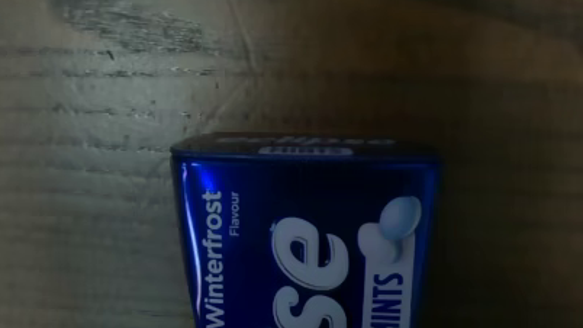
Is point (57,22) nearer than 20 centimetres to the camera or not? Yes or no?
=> Yes.
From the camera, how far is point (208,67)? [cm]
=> About 9.0 centimetres.
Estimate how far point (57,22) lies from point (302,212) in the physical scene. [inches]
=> ~2.3 inches
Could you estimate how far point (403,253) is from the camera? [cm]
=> Roughly 6.8 centimetres.
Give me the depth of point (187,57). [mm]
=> Around 90 millimetres.
